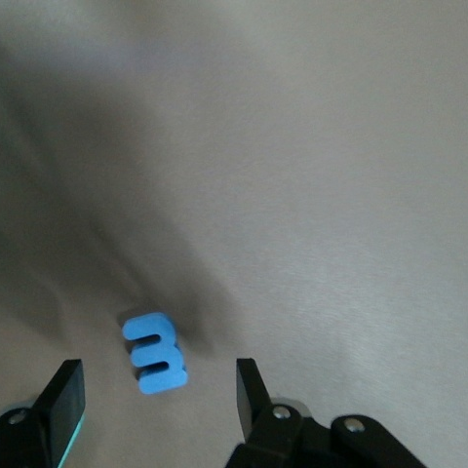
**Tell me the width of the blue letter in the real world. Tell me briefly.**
0.024 meters

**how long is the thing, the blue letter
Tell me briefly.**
around 0.039 meters

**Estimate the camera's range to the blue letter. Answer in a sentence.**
I'd say 0.182 meters.

